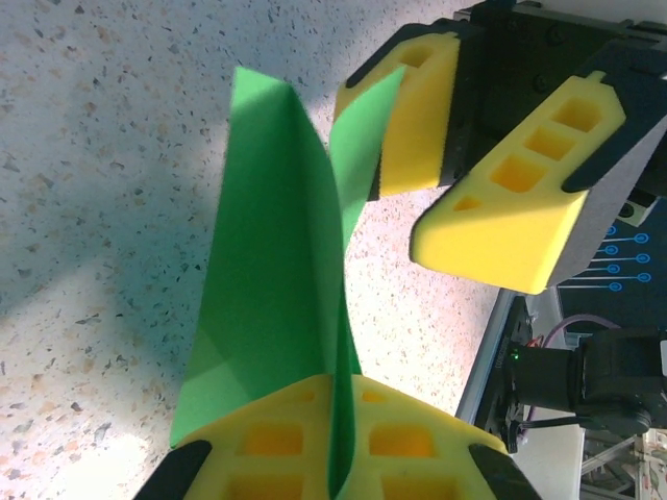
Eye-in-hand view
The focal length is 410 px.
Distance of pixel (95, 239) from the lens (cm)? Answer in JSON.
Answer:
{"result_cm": 12.8}
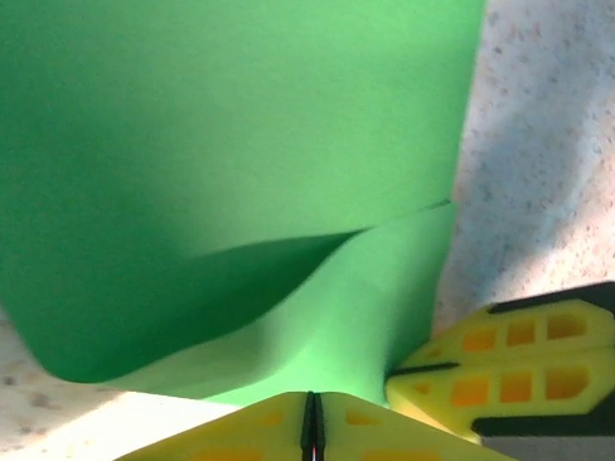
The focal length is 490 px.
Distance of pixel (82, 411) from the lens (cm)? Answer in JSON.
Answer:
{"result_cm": 8.9}
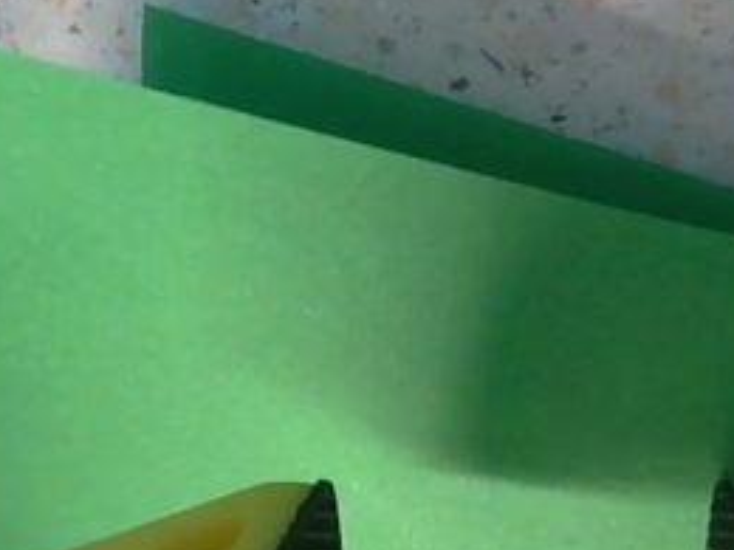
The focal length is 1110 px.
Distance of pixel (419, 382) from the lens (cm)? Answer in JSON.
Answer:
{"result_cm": 11.3}
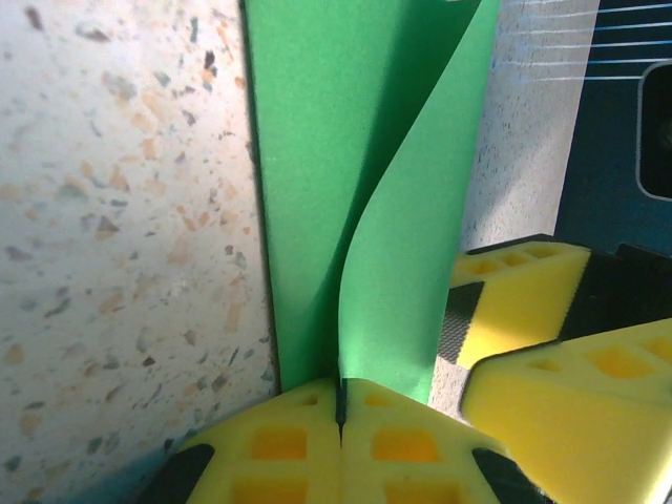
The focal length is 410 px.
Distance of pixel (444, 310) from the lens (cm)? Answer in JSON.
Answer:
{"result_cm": 11.5}
